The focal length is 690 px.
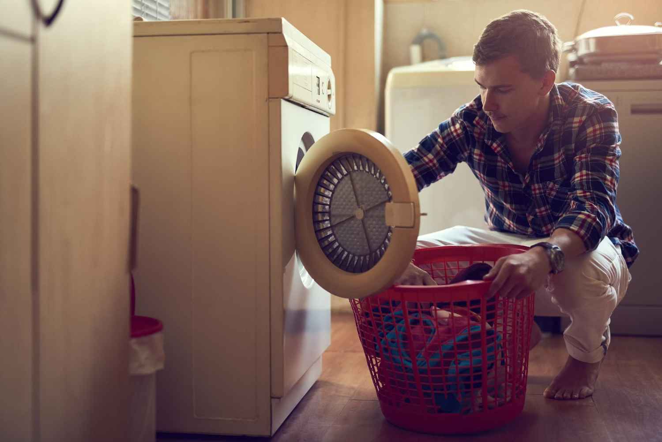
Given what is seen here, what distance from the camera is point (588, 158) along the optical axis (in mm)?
1558

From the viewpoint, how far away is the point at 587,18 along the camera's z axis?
2.94 meters

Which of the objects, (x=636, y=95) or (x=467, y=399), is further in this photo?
(x=636, y=95)

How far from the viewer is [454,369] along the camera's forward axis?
1.32m

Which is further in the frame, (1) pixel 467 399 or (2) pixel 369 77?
(2) pixel 369 77

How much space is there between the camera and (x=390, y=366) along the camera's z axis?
1.39m

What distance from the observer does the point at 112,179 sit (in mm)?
952

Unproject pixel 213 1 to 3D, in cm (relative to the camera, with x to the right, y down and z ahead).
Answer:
(-45, -84, 262)

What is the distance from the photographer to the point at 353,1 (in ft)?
9.03

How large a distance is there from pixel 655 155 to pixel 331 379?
143 cm

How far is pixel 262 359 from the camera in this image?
1359 mm

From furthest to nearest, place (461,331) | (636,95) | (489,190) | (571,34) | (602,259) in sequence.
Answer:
(571,34), (636,95), (489,190), (602,259), (461,331)

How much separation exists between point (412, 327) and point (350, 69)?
1680 millimetres

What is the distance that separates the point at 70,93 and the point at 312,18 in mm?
2053

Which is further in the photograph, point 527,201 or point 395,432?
point 527,201

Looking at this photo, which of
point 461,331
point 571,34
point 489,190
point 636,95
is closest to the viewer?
point 461,331

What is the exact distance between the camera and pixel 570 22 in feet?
9.71

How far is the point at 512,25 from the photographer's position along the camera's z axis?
5.42 ft

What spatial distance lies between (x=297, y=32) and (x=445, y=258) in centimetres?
62

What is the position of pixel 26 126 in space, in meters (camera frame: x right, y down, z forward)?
(-0.33, -0.10, 0.75)

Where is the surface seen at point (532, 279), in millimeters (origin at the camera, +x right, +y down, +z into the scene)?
(384, 112, 1305)

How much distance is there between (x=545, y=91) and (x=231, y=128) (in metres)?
0.81

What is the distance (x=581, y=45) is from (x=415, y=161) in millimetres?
1052
